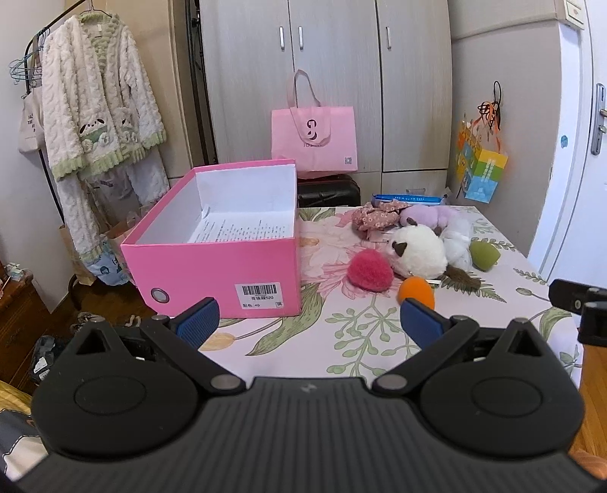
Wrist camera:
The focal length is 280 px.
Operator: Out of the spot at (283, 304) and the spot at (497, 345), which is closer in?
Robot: spot at (497, 345)
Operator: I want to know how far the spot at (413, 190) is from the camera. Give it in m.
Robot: 1.257
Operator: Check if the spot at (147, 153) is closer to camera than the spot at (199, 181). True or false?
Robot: False
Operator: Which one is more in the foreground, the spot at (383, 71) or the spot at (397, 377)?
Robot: spot at (397, 377)
